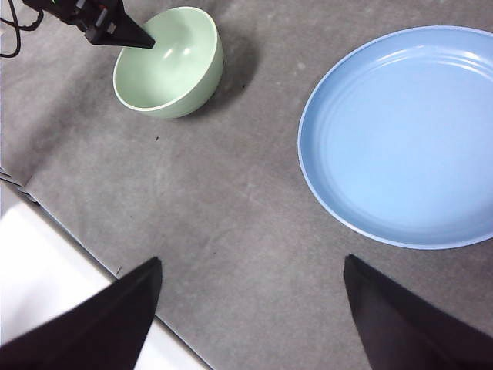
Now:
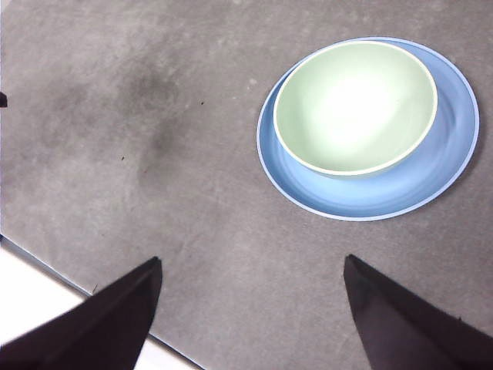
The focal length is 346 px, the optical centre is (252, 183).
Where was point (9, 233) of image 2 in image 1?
[44, 201]
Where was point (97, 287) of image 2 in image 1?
[121, 270]
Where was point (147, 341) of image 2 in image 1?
[164, 333]
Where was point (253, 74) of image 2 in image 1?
[302, 57]
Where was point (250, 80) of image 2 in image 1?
[298, 64]
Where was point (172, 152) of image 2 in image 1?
[206, 137]
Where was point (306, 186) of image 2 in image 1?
[348, 194]
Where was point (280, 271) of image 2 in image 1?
[308, 286]
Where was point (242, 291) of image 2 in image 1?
[264, 300]
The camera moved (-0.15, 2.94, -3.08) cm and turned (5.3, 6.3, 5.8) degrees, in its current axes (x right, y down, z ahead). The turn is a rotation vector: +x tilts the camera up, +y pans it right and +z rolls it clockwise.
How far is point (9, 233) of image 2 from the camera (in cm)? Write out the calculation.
In image 1: (44, 201)
Lens distortion: small
Without the rotation = (44, 201) rotated by (-5.3, -6.3, -5.8) degrees = (-10, 261)
Disparity in y = 261 - 233 = 28 px
Pixels from centre = 261 - 183 = 78 px
Depth = (focal length * move down - pixels from centre * move ahead) / disparity = (346 * 2.94 - 78 * (-3.08)) / 28 = (1017.24 - (-240.24)) / 28 = 1257.48 / 28 = 44.9 cm
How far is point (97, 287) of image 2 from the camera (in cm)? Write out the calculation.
In image 1: (121, 270)
Lens distortion: small
Without the rotation = (121, 270) rotated by (-5.3, -6.3, -5.8) degrees = (83, 326)
Disparity in y = 326 - 287 = 39 px
Pixels from centre = 326 - 183 = 143 px
Depth = (focal length * move down - pixels from centre * move ahead) / disparity = (346 * 2.94 - 143 * (-3.08)) / 39 = (1017.24 - (-440.44)) / 39 = 1457.68 / 39 = 37.4 cm
